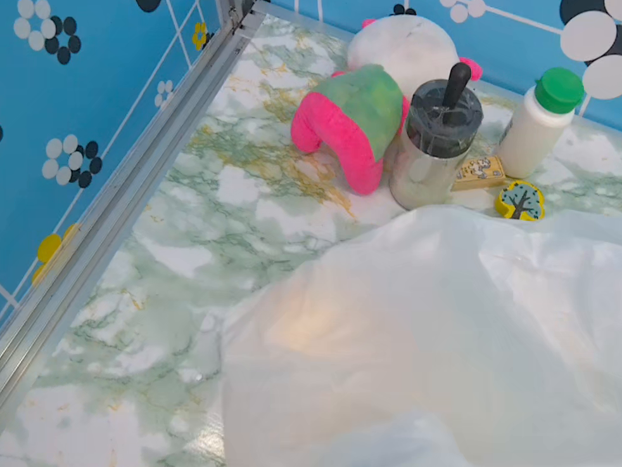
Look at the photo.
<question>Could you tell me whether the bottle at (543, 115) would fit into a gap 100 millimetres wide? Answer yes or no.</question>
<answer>Yes</answer>
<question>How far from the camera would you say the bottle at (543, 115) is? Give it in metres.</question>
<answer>0.40</answer>
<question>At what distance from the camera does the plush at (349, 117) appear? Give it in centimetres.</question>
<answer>39</answer>
